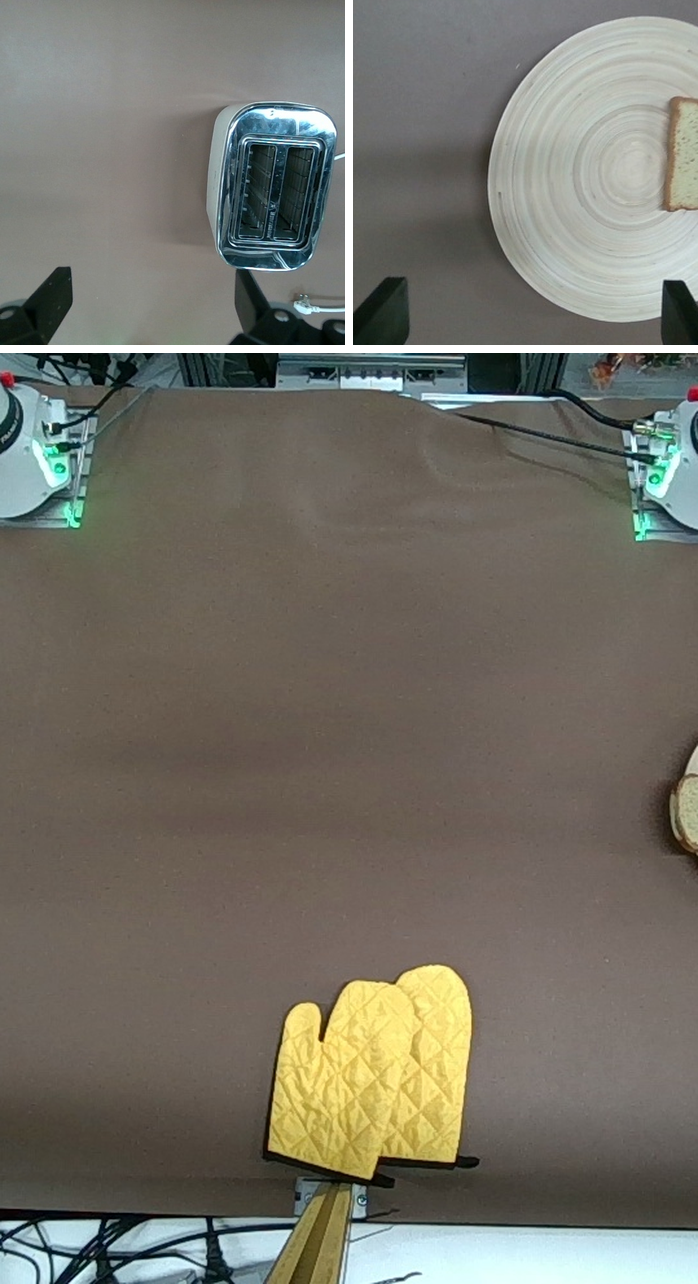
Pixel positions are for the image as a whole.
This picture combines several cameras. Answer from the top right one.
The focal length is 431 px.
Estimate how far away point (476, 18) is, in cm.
39.5
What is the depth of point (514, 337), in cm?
44.7
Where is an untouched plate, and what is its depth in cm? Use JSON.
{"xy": [583, 176], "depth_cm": 42.7}
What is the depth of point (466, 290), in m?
0.429
